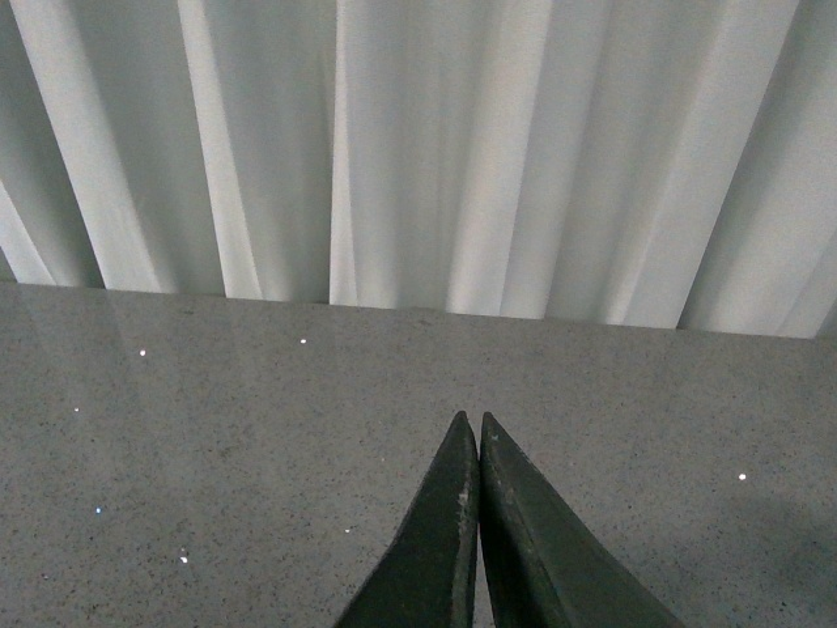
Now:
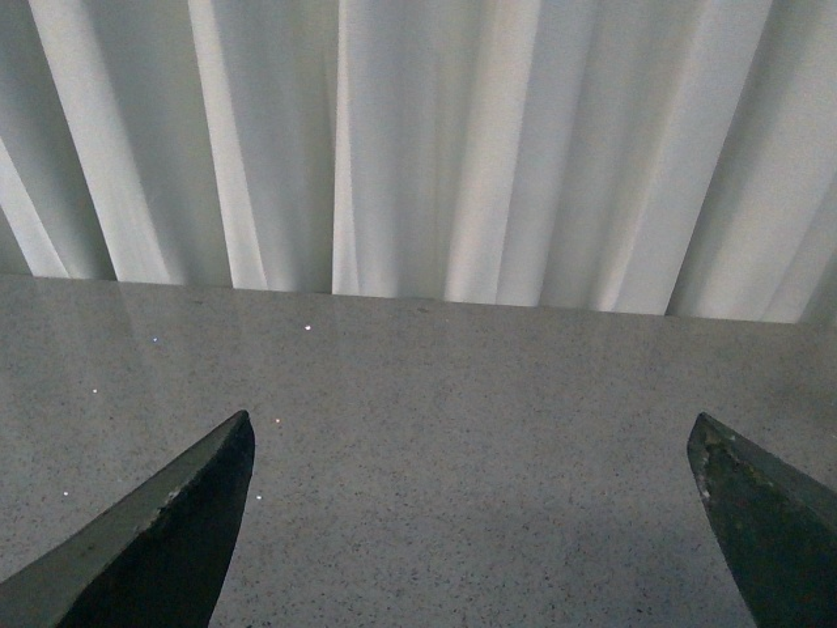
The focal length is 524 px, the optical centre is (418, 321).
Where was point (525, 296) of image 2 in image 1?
[530, 308]
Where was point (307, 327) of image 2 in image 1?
[303, 340]
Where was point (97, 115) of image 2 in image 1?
[81, 116]
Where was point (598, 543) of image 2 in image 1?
hidden
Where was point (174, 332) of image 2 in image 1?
[163, 345]
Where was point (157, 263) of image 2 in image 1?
[147, 270]
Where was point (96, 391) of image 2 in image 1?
[77, 410]
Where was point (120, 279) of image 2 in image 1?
[108, 287]
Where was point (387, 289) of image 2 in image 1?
[387, 299]
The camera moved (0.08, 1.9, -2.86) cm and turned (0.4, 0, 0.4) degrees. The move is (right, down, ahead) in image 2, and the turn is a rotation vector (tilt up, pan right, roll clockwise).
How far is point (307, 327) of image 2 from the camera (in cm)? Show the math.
Match in image 1: (303, 340)
Lens distortion: small
Corrected for the turn = (303, 340) rotated by (-0.4, 0, -0.4) degrees = (303, 344)
Disparity in y = 344 - 327 = 17 px
Pixels from centre = 344 - 321 = 23 px
Depth = (focal length * move down - pixels from centre * move ahead) / disparity = (524 * 1.9 - 23 * (-2.86)) / 17 = (995.6 - (-65.78)) / 17 = 1061.38 / 17 = 62.4 cm
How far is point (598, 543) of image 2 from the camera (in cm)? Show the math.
Match in image 1: hidden, so can't triangulate
Depth: about 37.8 cm
